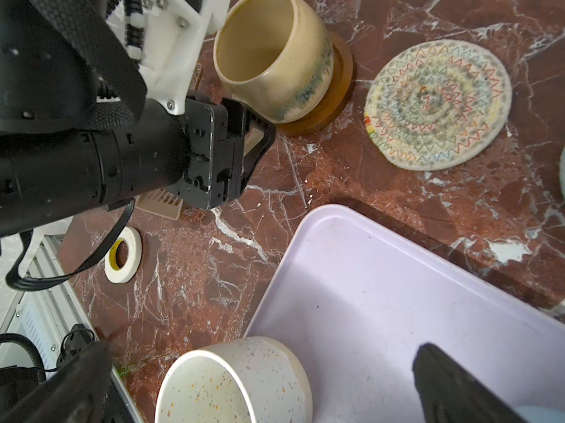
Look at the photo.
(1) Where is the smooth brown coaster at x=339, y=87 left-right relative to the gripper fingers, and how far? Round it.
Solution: right 3 inches
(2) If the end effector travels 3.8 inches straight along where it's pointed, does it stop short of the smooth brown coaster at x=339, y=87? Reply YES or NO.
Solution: YES
